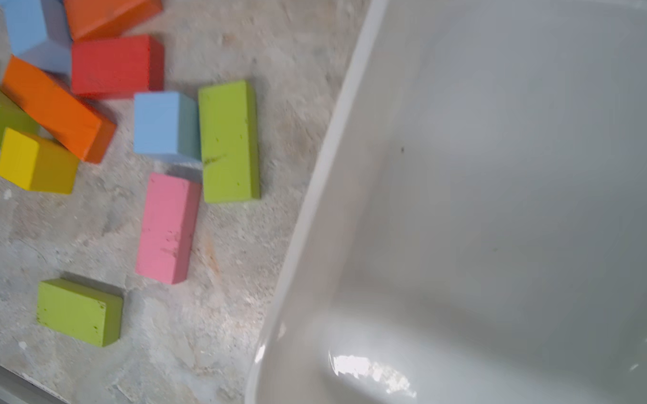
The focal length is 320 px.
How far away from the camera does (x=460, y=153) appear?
0.171m

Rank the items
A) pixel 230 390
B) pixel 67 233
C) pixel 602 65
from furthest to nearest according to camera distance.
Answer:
pixel 67 233 → pixel 230 390 → pixel 602 65

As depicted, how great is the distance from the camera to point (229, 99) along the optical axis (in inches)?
7.26

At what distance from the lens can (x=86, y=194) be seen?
8.51 inches

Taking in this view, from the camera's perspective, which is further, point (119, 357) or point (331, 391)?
point (119, 357)

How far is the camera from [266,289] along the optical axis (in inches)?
7.48

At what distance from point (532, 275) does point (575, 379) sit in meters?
0.048

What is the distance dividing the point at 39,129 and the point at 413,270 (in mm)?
270

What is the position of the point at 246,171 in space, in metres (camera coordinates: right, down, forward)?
(-0.045, -0.015, 0.180)

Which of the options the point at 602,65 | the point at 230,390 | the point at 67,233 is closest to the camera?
the point at 602,65

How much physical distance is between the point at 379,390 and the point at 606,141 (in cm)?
15.2

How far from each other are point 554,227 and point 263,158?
0.150 m

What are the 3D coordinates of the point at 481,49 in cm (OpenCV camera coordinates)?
(7.2, -6.5, 17.1)

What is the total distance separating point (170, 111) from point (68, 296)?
0.143 metres

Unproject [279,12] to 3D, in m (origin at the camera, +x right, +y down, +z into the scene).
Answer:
(-0.027, -0.100, 0.197)

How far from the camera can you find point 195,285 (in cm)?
19.8

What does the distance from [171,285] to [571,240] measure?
221mm

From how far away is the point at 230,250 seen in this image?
195 millimetres

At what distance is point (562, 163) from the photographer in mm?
164

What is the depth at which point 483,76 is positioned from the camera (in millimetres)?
171

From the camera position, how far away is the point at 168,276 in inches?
7.32

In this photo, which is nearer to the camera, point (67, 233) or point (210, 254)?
point (210, 254)
